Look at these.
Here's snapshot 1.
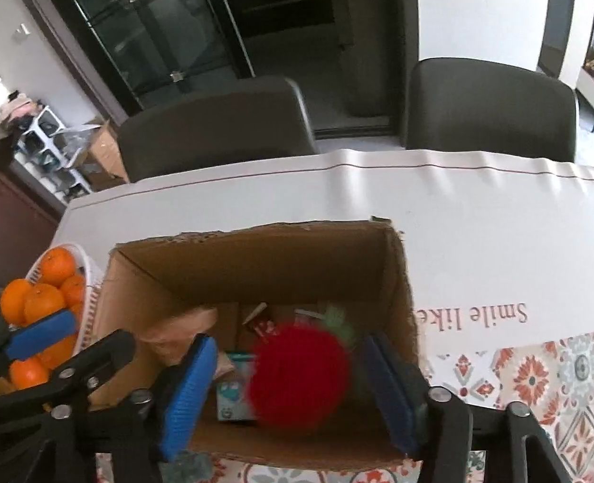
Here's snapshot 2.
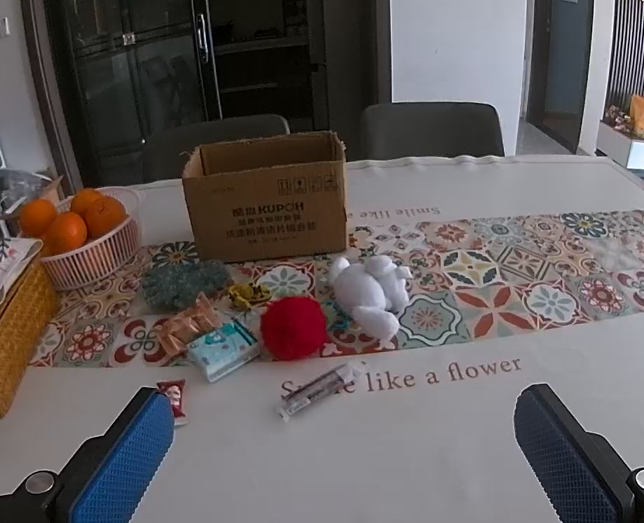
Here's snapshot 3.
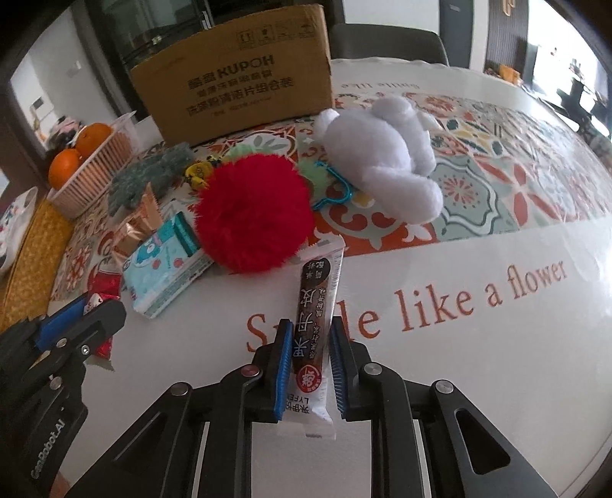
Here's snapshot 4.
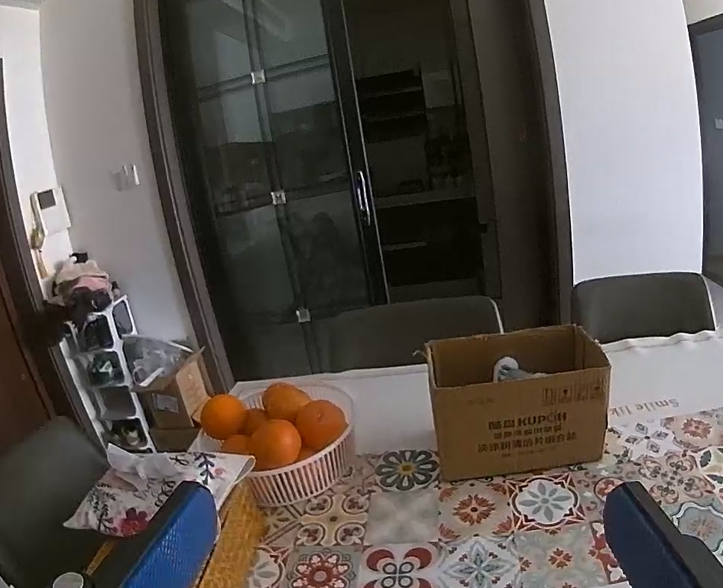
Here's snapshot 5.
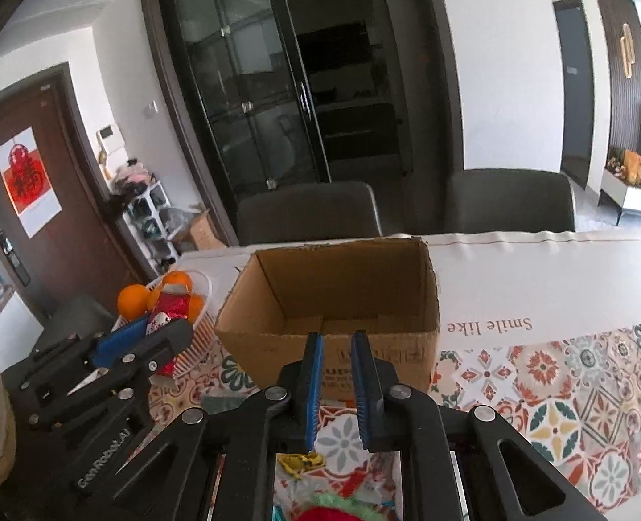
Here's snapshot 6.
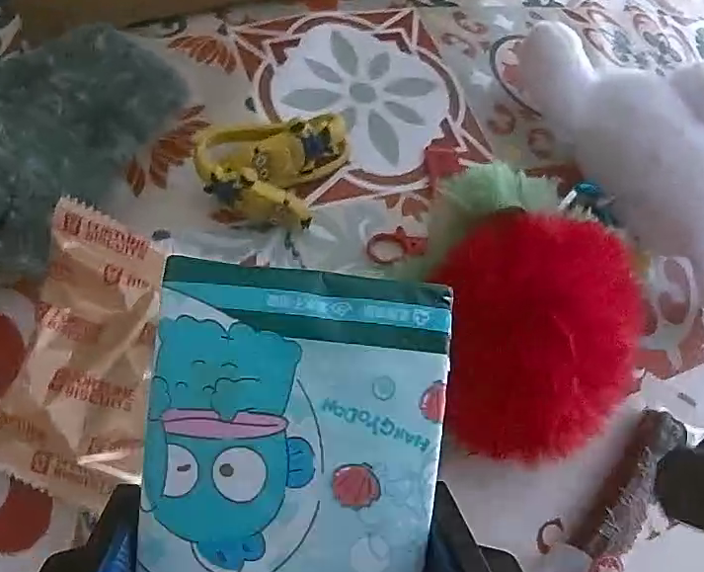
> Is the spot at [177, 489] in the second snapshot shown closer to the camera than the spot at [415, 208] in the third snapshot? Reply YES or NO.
NO
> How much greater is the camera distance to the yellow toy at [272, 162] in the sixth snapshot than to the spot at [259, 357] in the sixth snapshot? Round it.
4 inches
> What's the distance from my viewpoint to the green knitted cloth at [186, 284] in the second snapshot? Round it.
23 inches
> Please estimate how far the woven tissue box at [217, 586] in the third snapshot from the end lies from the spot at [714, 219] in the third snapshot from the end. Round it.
168 inches
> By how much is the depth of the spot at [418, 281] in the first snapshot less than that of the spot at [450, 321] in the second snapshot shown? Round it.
9 inches
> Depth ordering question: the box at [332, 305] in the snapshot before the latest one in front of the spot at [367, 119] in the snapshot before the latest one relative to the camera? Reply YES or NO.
YES
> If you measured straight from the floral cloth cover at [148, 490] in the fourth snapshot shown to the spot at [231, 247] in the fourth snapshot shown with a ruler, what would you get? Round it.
62 inches
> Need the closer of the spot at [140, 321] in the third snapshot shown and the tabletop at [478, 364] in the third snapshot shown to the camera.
the tabletop at [478, 364] in the third snapshot shown
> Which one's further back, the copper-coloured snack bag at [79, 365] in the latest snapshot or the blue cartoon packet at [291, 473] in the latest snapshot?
the copper-coloured snack bag
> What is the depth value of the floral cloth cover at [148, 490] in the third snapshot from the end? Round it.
18 inches
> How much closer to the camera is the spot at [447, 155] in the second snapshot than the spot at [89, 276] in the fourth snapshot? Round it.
31 inches
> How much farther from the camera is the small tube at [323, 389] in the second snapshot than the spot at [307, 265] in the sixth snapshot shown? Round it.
9 inches
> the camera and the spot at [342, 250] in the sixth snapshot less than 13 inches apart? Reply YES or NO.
YES
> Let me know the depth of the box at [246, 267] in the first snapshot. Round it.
9 inches
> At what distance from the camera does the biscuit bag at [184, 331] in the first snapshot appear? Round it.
10 inches
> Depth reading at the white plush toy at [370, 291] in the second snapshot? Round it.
20 inches
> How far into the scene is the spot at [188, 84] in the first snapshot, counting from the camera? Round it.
49 inches
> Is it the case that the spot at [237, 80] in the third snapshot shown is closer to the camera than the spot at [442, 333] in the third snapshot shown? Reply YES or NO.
NO
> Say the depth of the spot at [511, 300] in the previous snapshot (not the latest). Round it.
15 inches
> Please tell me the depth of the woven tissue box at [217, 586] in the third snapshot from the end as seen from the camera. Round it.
16 inches
